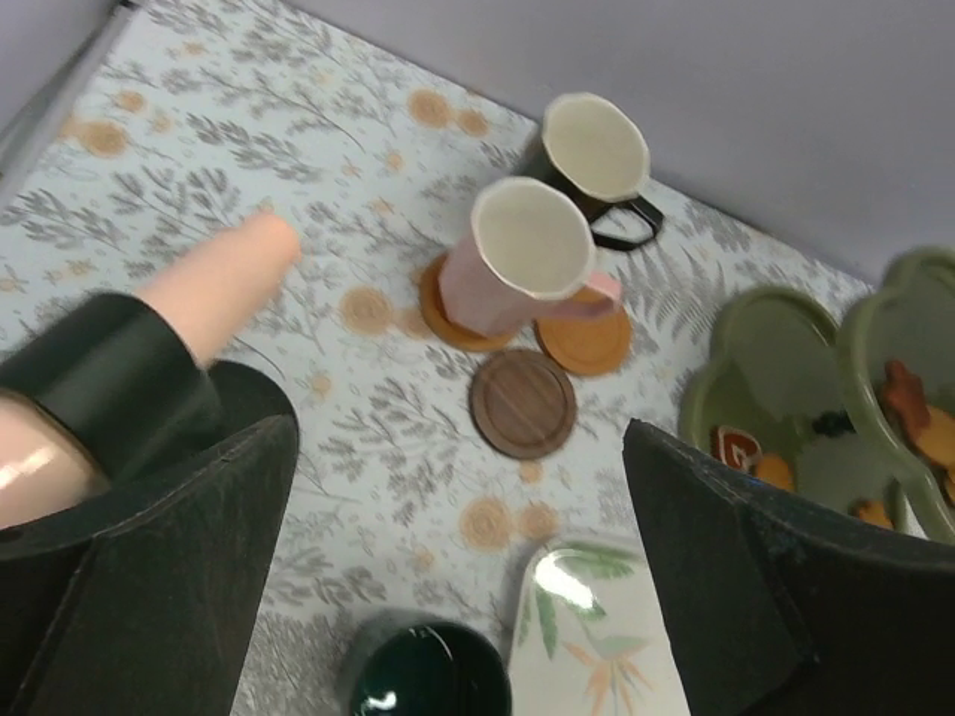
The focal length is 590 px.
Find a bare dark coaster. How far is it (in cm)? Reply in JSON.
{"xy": [523, 394], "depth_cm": 46.0}
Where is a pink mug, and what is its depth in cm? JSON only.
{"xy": [525, 257], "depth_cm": 40.5}
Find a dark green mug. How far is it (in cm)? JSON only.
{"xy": [412, 663], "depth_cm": 36.6}
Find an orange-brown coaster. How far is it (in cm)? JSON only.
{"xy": [591, 346], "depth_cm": 49.2}
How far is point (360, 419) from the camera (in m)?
0.419
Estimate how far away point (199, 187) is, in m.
0.429
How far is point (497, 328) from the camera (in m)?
0.425
